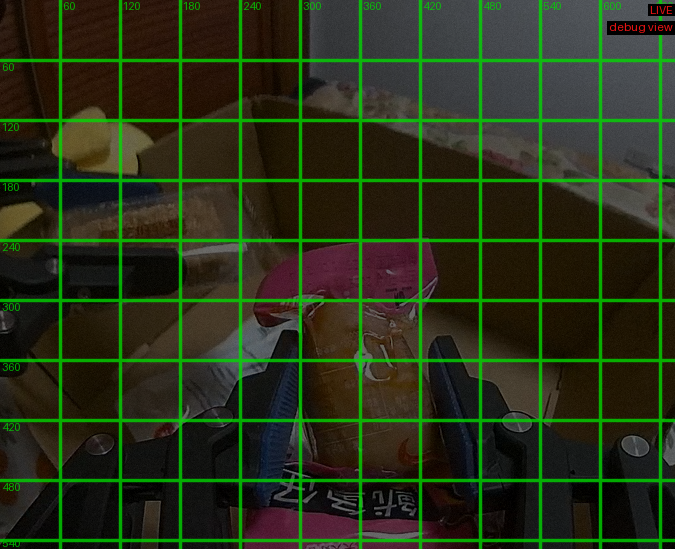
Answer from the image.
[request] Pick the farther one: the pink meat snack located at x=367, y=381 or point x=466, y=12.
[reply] point x=466, y=12
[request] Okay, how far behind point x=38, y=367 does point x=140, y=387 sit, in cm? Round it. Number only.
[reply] 5
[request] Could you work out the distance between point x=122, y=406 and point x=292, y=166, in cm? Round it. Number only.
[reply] 21
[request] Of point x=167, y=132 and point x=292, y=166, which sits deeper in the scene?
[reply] point x=167, y=132
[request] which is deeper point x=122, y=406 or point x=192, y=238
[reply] point x=122, y=406
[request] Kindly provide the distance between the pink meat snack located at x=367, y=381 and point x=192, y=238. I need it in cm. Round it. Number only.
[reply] 8
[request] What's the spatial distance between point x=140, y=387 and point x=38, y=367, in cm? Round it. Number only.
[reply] 7
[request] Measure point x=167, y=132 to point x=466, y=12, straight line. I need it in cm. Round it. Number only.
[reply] 145
